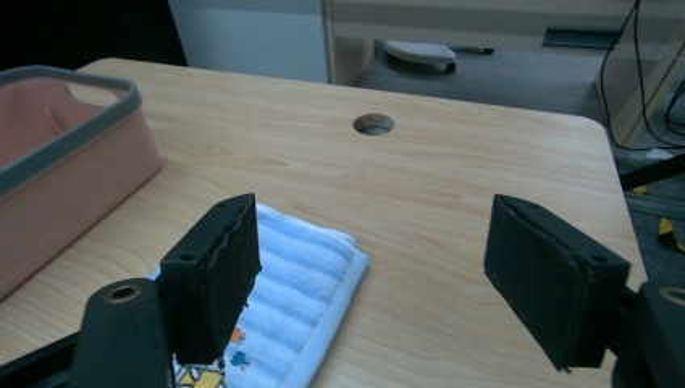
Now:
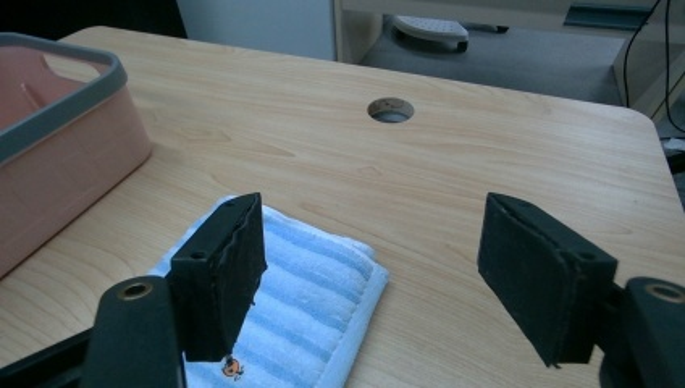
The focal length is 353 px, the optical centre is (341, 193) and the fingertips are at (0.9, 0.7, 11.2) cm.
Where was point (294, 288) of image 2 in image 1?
[287, 271]
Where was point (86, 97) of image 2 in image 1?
[107, 119]
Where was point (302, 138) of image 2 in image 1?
[295, 150]
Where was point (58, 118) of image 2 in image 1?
[83, 137]
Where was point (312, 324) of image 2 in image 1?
[302, 299]
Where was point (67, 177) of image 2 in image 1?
[90, 186]
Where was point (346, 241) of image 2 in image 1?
[332, 232]
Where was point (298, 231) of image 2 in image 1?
[290, 225]
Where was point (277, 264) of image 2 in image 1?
[272, 252]
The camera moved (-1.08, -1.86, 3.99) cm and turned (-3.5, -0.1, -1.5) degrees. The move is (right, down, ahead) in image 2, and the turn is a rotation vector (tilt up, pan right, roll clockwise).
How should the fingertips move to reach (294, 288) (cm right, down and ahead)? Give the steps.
Same point in image 1: (287, 271)
Lens distortion: small
Without the rotation = (287, 271) rotated by (3.5, 0.1, 1.5) degrees = (287, 247)
Shift in y = 247 - 288 = -41 px
Pixels from centre = 247 - 193 = 54 px
Depth = (focal length * move down - pixels from centre * move ahead) / shift = (353 * (-1.86) - 54 * 3.99) / (-41) = (-656.58 - 215.46) / (-41) = -872.04 / (-41) = 21.3 cm
Right of the camera = (x - centre x) * depth / focal length = (294 - 341) * 21.3 / 353 = -2.8 cm
Down from the camera = (y - centre y) * depth / focal length = (288 - 193) * 21.3 / 353 = 5.7 cm
From the fingertips = (right, down, depth) - fingertips = (-2.8, 5.7, 21.3) - (0.9, 0.7, 11.2) = (-3.7, 5.0, 10.1) cm
Would closing now pinch that exact spot? no
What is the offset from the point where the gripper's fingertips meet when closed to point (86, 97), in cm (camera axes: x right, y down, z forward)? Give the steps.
Same point in image 1: (107, 119)
Lens distortion: small
Without the rotation = (107, 119) rotated by (3.5, 0.1, 1.5) degrees = (107, 90)
Shift in x = 107 - 86 = 21 px
Pixels from centre = 107 - 341 = -234 px
Depth = (focal length * move right - pixels from centre * move ahead) / shift = (353 * (-1.08) - (-234) * 3.99) / 21 = (-381.24 - (-933.66)) / 21 = 552.42 / 21 = 26.3 cm
Right of the camera ≈ -19.3 cm
Down from the camera ≈ -7.2 cm
From the fingertips = (right, down, depth) - fingertips = (-19.3, -7.2, 26.3) - (0.9, 0.7, 11.2) = (-20.2, -7.9, 15.1) cm
Would closing now pinch that exact spot? no
